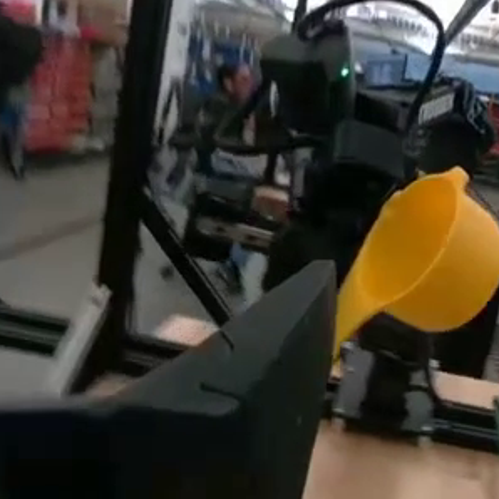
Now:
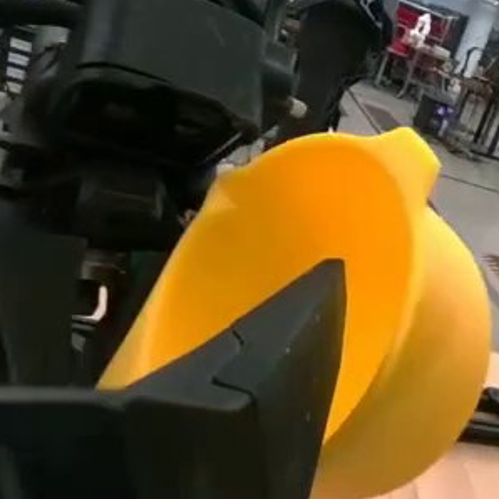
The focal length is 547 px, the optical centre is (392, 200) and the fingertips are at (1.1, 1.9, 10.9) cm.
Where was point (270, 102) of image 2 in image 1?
[408, 170]
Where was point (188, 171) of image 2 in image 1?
[373, 207]
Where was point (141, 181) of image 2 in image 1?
[352, 214]
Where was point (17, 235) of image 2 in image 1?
[307, 234]
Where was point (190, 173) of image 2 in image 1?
[373, 208]
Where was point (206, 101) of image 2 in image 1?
[381, 170]
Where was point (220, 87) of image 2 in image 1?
[386, 164]
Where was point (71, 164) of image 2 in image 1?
[324, 205]
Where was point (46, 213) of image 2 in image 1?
[316, 225]
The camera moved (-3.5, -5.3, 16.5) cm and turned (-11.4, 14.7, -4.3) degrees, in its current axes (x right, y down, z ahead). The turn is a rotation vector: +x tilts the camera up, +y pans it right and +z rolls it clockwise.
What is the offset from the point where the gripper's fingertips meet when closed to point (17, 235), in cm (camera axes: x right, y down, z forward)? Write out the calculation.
In image 1: (307, 234)
Lens distortion: small
Corrected for the turn = (307, 234) rotated by (11.4, -14.7, 4.3) degrees = (154, 110)
Parallax in x = 154 - 17 = 137 px
Pixels from centre = 154 - 392 = -238 px
Depth = (focal length * move right - pixels from centre * move ahead) / parallax = (547 * (-3.5) - (-238) * 16.5) / 137 = (-1914.5 - (-3927)) / 137 = 2012.5 / 137 = 14.7 cm
Right of the camera = (x - centre x) * depth / focal length = (17 - 392) * 14.7 / 547 = -10.1 cm
Down from the camera = (y - centre y) * depth / focal length = (235 - 200) * 14.7 / 547 = 0.9 cm
From the fingertips = (right, down, depth) - fingertips = (-10.1, 0.9, 14.7) - (1.1, 1.9, 10.9) = (-11.2, -1.0, 3.8) cm
Is that point where the fingertips would close? no
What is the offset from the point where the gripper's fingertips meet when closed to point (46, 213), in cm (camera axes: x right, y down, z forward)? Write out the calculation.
In image 1: (316, 225)
Lens distortion: small
Corrected for the turn = (316, 225) rotated by (11.4, -14.7, 4.3) degrees = (164, 101)
Parallax in x = 164 - 46 = 118 px
Pixels from centre = 164 - 392 = -228 px
Depth = (focal length * move right - pixels from centre * move ahead) / parallax = (547 * (-3.5) - (-228) * 16.5) / 118 = (-1914.5 - (-3762)) / 118 = 1847.5 / 118 = 15.7 cm
Right of the camera: about -10.1 cm
Down from the camera: about 0.4 cm
From the fingertips = (right, down, depth) - fingertips = (-10.1, 0.4, 15.7) - (1.1, 1.9, 10.9) = (-11.2, -1.5, 4.8) cm
Is that point where the fingertips would close? no
